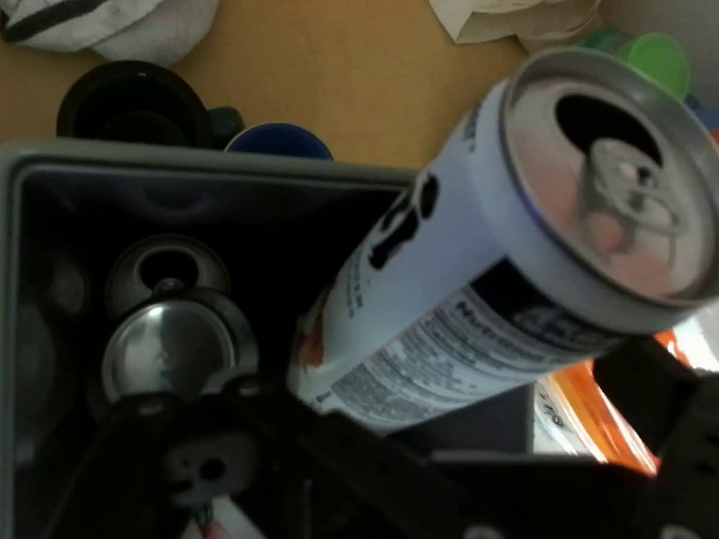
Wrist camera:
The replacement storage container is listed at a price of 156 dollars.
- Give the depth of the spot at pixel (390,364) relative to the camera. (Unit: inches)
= 5.2
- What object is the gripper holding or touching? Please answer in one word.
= Can
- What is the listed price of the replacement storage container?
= 156 dollars
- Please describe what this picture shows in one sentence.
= The picture shows a tall, opened, light-coloured drink can tilted over a grey bin containing other metal cans, with a dark mug and other items on the wooden surface beside it.
